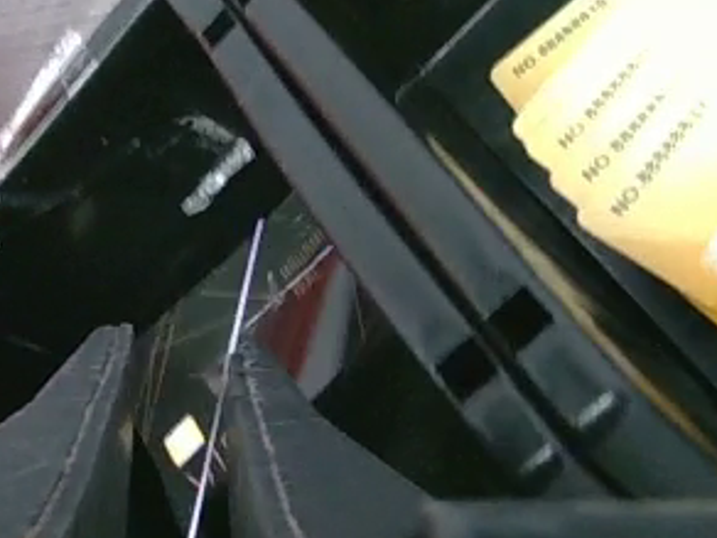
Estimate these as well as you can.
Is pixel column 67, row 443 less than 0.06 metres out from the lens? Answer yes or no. no
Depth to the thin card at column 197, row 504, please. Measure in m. 0.237 metres
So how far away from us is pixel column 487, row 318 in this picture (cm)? 13.0 centimetres
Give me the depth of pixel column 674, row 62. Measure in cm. 19.0 centimetres
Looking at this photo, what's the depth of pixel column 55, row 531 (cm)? 7.3 centimetres
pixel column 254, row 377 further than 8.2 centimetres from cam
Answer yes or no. yes
